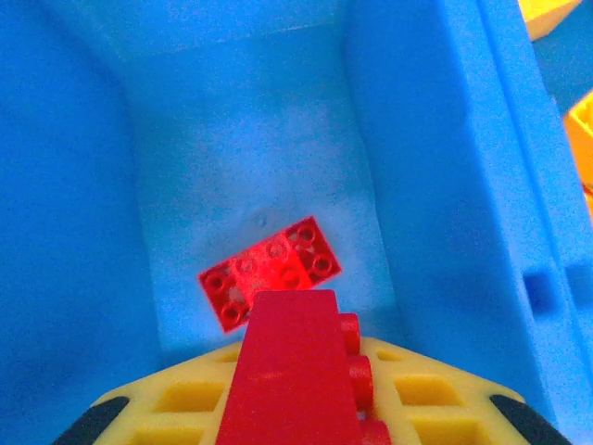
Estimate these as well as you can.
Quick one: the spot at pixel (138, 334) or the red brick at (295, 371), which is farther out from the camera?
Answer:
spot at pixel (138, 334)
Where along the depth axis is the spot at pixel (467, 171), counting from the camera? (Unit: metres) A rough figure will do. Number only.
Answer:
0.10
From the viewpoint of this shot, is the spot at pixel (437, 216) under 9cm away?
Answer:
no
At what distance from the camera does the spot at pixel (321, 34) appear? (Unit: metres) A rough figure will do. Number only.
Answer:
0.21
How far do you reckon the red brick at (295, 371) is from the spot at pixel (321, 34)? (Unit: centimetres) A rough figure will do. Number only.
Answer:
20
